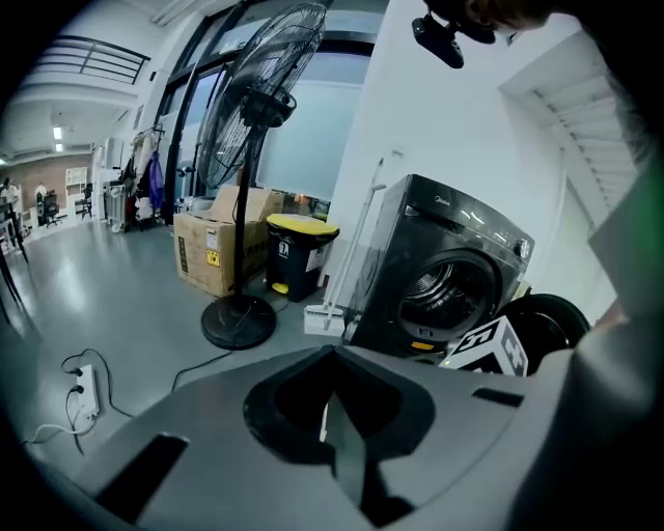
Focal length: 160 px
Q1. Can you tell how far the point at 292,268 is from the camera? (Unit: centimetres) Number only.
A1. 100.3

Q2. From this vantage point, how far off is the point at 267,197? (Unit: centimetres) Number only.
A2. 104.9

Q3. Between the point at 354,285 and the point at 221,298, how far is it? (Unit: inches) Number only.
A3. 35.2

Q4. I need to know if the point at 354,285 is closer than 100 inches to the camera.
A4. Yes

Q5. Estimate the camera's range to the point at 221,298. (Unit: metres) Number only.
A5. 0.848

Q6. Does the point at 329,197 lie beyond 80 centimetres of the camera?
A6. Yes

